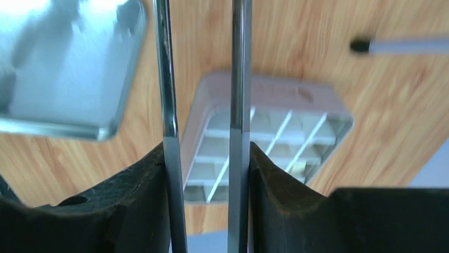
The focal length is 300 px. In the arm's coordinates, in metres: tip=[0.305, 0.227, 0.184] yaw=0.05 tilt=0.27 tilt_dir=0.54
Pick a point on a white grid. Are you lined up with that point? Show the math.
White grid: pixel (294, 135)
Going straight down, the gripper lands at: (210, 145)
Error right in the image ~ 0.121 m
Error up in the image ~ -0.156 m (measured in the arm's xy plane; from this camera angle, the point appears above the landing spot)
Image right, in the arm's axes = (cos(yaw), sin(yaw)) = (cos(0.05), sin(0.05)) = (0.999, 0.050)
Image up, in the arm's axes = (-sin(yaw), cos(yaw)) = (-0.050, 0.999)
Move = error right * image right + error up * image up = 0.121 * (0.999, 0.050) + (-0.156) * (-0.050, 0.999) = (0.129, -0.150) m
Goal = tip + move = (0.305, 0.227) + (0.129, -0.150) = (0.434, 0.077) m
Length of the move = sqrt(0.129**2 + (-0.150)**2) = 0.198 m
Lined up (within 0.02 m)? 0.198 >= 0.02, so no
